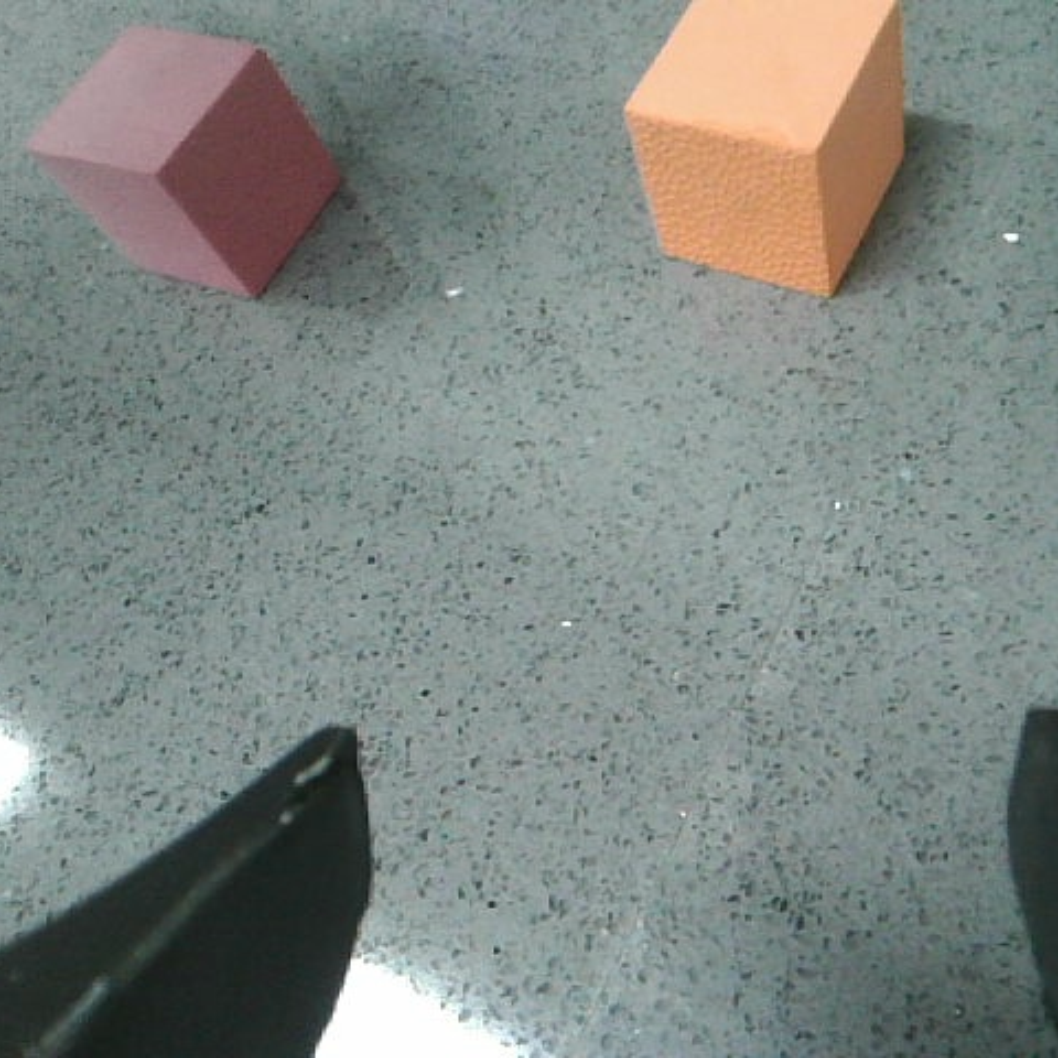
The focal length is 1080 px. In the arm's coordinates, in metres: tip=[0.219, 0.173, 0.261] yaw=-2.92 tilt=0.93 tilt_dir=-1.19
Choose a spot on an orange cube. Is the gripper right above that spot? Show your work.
Orange cube: at (763, 115)
Where the gripper would land: (863, 998)
Gap right in the image ≈ 0.002 m
Gap up in the image ≈ 0.210 m
Image right, in the arm's axes = (cos(yaw), sin(yaw)) = (cos(-2.92), sin(-2.92)) = (-0.976, -0.220)
Image up, in the arm's axes = (-sin(yaw), cos(yaw)) = (0.220, -0.976)
Move = gap right × image right + gap up × image up = 0.002 × (-0.976, -0.220) + 0.210 × (0.220, -0.976) = (0.044, -0.205) m
New position = tip + move = (0.219, 0.173) + (0.044, -0.205) = (0.263, -0.032) m
Length of the move = √(0.044² + (-0.205)²) = 0.210 m
Lined up (within 0.02 m)? 0.210 ≥ 0.02, so no
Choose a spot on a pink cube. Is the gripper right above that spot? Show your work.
Pink cube: at (186, 144)
Where the gripper would land: (863, 998)
Gap right in the image ≈ -0.175 m
Gap up in the image ≈ 0.240 m
Image right, in the arm's axes = (cos(yaw), sin(yaw)) = (cos(-2.92), sin(-2.92)) = (-0.976, -0.220)
Image up, in the arm's axes = (-sin(yaw), cos(yaw)) = (0.220, -0.976)
Move = gap right × image right + gap up × image up = -0.175 × (-0.976, -0.220) + 0.240 × (0.220, -0.976) = (0.224, -0.196) m
New position = tip + move = (0.219, 0.173) + (0.224, -0.196) = (0.443, -0.023) m
Length of the move = √(0.224² + (-0.196)²) = 0.298 m
Lined up (within 0.02 m)? 0.298 ≥ 0.02, so no
